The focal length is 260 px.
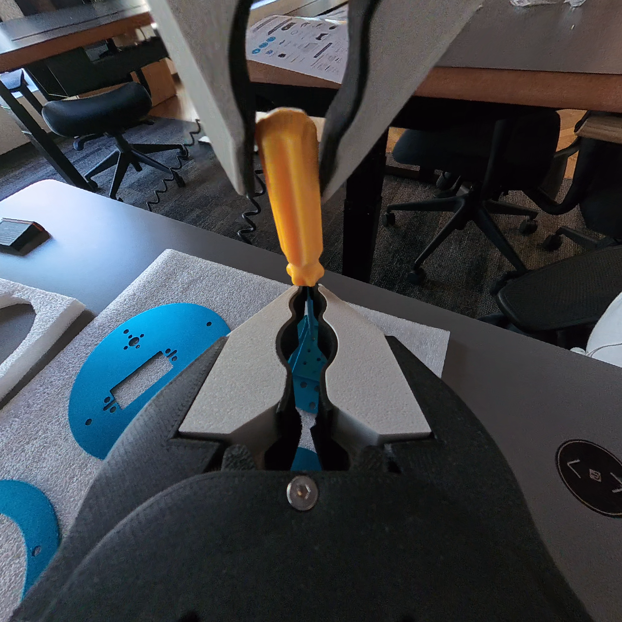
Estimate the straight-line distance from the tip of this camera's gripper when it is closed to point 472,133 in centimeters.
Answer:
98.5

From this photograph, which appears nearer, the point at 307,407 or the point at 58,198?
the point at 307,407

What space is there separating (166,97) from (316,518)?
3.764m

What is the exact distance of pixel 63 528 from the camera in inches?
5.72

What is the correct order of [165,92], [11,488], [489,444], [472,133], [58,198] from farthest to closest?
[165,92] → [472,133] → [58,198] → [11,488] → [489,444]

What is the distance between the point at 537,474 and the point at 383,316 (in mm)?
125

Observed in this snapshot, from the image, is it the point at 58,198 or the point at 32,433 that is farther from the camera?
the point at 58,198

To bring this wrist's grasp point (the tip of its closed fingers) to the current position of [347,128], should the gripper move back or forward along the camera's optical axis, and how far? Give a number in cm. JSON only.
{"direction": "back", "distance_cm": 8.5}

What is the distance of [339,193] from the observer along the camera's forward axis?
5.015 feet

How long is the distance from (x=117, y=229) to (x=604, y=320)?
1.768ft

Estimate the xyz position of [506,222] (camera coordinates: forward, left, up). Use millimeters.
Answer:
(1276, -957, 433)

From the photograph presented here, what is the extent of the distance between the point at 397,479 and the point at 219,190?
188.2cm

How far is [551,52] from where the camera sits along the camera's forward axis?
0.320 m

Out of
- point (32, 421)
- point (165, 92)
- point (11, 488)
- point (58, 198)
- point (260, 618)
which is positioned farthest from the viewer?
point (165, 92)

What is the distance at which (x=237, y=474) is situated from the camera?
5.3cm

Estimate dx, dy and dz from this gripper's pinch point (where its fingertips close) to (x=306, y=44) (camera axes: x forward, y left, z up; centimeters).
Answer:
(25.5, 0.7, 40.2)

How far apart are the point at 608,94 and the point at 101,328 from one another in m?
0.557

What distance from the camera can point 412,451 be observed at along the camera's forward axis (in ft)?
0.199

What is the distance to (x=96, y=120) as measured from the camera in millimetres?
1318

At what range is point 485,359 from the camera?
18.1 cm

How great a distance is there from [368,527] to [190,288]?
0.781ft

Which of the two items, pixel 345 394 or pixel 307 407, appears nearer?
pixel 345 394

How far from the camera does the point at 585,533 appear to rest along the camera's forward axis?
0.128 m

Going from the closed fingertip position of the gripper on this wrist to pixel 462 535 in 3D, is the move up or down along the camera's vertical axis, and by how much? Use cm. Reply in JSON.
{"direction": "down", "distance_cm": 5.3}

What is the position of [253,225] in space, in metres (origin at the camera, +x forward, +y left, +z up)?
(1.447, 0.321, 0.473)

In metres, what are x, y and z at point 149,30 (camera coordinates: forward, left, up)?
(1.120, 0.695, 1.204)

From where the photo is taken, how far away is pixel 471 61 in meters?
0.326
